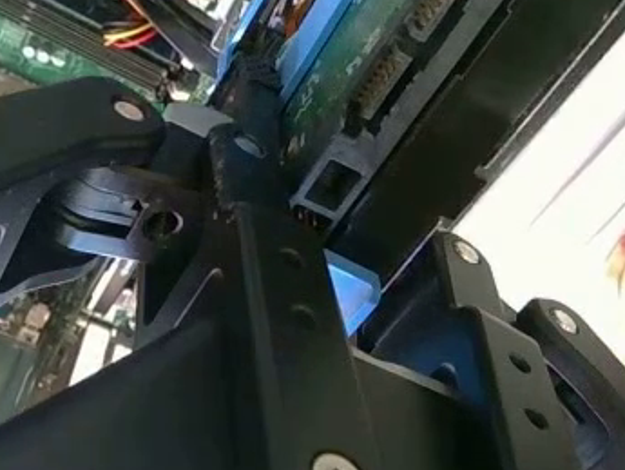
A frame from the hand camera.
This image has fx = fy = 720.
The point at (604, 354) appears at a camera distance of 4.6 in.
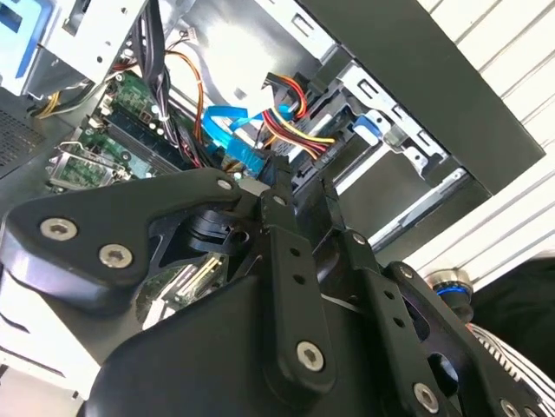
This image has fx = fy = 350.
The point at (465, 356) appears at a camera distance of 3.5 in.
